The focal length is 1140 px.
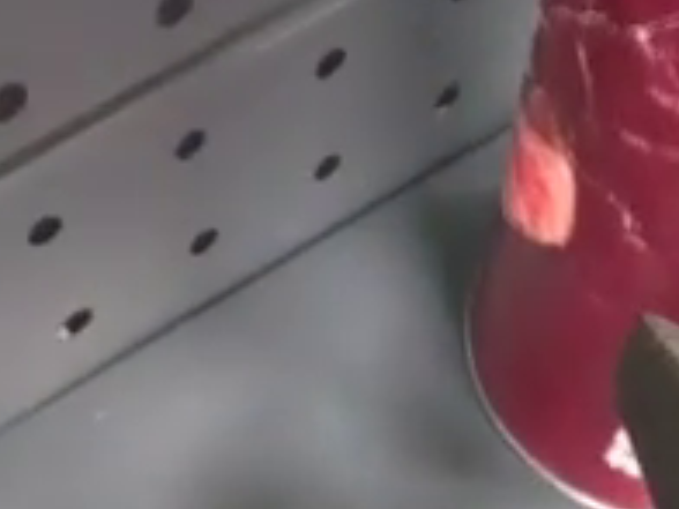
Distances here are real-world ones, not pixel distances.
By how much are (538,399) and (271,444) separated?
40 mm

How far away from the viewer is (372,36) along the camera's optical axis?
176 millimetres

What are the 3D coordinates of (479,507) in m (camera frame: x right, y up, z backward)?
(0.021, -0.038, -0.176)

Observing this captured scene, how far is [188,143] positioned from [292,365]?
42 millimetres

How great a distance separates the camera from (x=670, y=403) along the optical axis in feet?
0.405

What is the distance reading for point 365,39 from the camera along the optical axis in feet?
0.574

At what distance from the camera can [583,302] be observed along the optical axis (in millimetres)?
155

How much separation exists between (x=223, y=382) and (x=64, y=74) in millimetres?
64

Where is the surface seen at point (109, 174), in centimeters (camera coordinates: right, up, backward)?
(-3.2, 1.1, -15.8)

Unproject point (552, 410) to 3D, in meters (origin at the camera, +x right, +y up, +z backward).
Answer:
(0.029, -0.023, -0.171)

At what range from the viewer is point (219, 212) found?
18.0 centimetres

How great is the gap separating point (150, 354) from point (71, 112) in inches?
2.14

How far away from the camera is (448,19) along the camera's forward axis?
18.5 cm

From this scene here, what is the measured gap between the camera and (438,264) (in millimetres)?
201

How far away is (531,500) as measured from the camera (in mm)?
177

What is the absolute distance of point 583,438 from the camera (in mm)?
169

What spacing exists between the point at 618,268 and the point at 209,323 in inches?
2.78

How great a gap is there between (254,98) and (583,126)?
4.8cm
